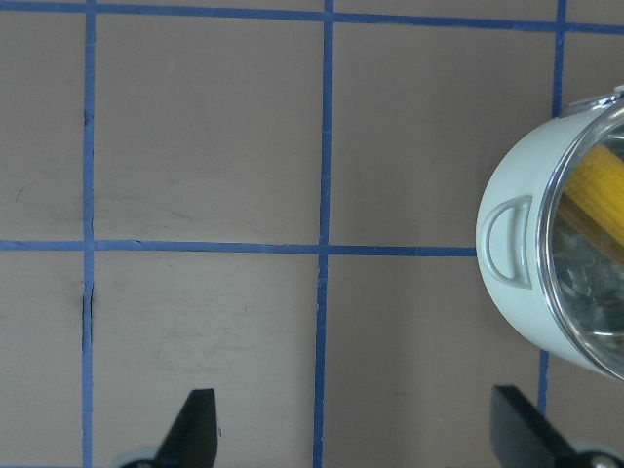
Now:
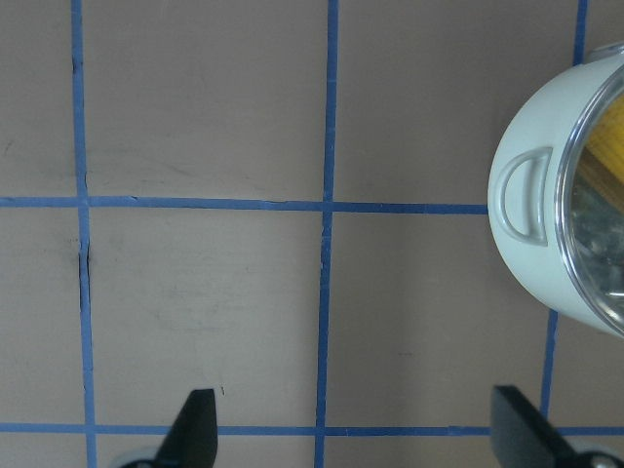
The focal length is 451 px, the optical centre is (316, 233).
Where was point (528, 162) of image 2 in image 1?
[511, 209]
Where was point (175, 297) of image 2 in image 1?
[175, 338]
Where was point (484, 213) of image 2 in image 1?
[473, 255]
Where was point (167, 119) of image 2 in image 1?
[171, 167]
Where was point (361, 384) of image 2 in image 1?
[357, 425]
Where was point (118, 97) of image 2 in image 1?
[126, 147]
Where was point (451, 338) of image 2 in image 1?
[445, 378]
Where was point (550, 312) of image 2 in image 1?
[541, 352]
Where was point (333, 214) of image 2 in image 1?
[329, 256]
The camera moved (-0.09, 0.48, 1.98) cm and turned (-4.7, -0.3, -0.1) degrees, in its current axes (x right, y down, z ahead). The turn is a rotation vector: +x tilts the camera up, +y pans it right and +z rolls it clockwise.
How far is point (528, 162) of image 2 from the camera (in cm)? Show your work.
In image 1: (511, 209)
Lens distortion: small
Without the rotation = (511, 209) rotated by (4.7, 0.3, 0.1) degrees = (515, 172)
Shift in x = 515 − 528 = -13 px
Pixels from centre = 515 − 316 = 199 px
Depth = (focal length × move right − pixels from centre × move ahead) ÷ shift = (451 × (-0.09) − 199 × 1.98) ÷ (-13) = (-40.59 − 394.02) ÷ (-13) = -434.61 ÷ (-13) = 33.4 cm
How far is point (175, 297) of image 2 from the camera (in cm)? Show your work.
In image 1: (175, 338)
Lens distortion: small
Without the rotation = (175, 338) rotated by (4.7, 0.3, 0.1) degrees = (180, 299)
Shift in x = 180 − 175 = 5 px, too small to triangulate
Depth by eye ≈ 45.5 cm
